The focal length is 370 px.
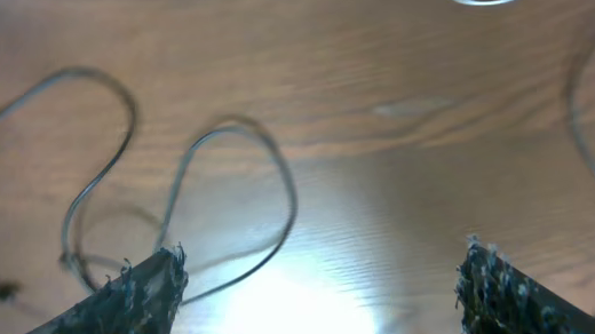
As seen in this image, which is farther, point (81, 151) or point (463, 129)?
point (81, 151)

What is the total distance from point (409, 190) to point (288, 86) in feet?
0.568

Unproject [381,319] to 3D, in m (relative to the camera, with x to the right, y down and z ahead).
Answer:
(0.095, 0.170, 0.417)

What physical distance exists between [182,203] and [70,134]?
151 millimetres

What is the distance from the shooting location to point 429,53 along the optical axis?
0.386 meters

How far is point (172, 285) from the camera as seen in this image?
0.099 metres

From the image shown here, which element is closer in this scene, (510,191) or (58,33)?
(510,191)

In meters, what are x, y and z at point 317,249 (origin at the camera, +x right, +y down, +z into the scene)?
(0.023, 0.092, 0.416)

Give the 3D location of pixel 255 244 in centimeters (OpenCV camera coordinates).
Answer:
(-4.6, 8.6, 42.2)

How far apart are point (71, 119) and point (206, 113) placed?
157 mm

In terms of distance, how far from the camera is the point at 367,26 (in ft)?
1.279

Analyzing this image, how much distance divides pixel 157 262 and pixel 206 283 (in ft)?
1.198

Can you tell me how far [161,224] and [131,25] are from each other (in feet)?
0.740

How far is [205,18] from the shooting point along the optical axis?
0.405m

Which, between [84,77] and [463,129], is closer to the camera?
[463,129]

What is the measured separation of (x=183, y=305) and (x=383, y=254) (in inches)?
9.28

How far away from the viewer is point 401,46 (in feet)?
1.273

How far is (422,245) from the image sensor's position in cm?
40.5

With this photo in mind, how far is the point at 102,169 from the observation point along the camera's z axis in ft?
1.416

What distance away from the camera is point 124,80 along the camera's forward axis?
420 mm

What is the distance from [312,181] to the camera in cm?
41.0
